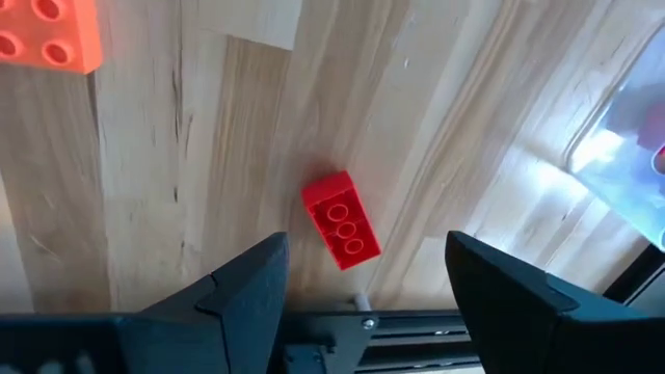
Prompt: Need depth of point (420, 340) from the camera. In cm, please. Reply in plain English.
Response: 32.7 cm from the camera.

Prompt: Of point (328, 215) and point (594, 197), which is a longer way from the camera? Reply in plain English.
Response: Point (594, 197) is the more distant one.

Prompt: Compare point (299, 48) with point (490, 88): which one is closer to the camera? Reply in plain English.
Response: Point (299, 48) is nearer.

